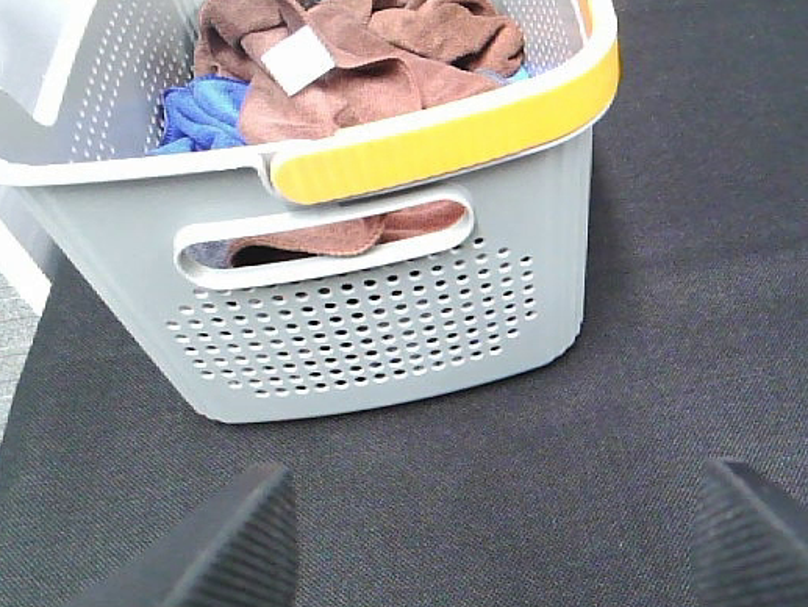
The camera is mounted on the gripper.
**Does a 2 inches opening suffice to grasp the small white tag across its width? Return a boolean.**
True

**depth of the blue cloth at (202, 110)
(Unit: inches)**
19.1

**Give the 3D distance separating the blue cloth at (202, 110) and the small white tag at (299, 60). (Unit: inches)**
3.2

